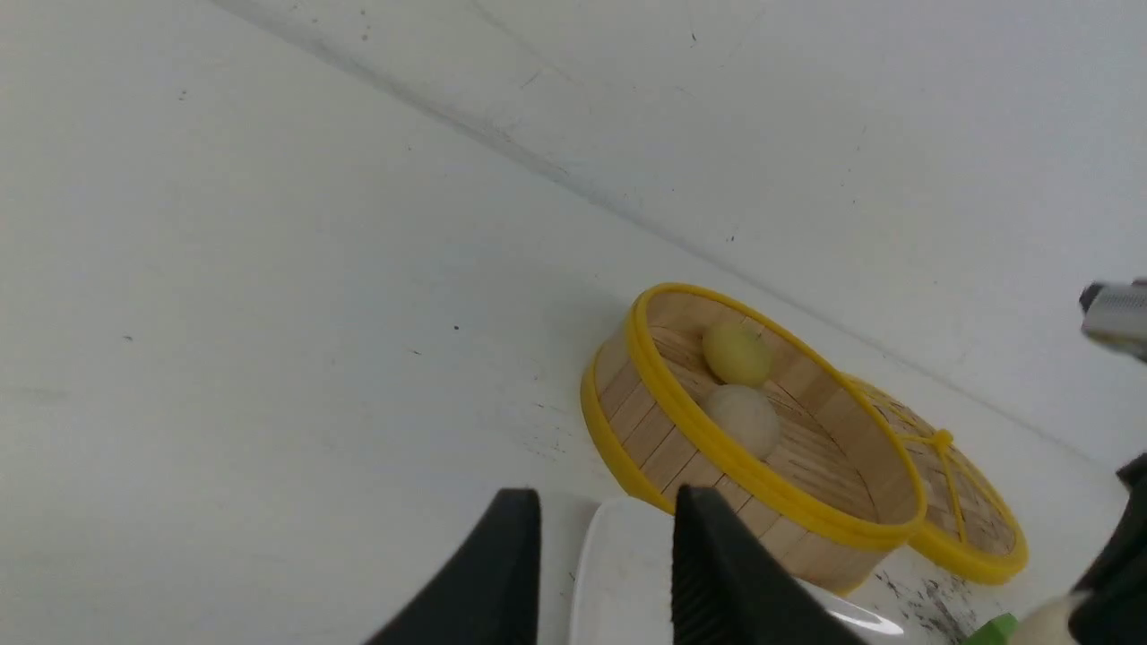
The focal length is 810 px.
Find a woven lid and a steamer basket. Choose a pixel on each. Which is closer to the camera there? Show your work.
Woven lid: at (970, 540), depth ≈ 62.0 cm
Steamer basket: at (838, 534), depth ≈ 44.6 cm
Comparison: 44.6 < 62.0
Closer to the camera: steamer basket
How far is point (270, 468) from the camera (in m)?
0.34
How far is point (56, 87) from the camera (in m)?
0.47
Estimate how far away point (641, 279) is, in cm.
72.7
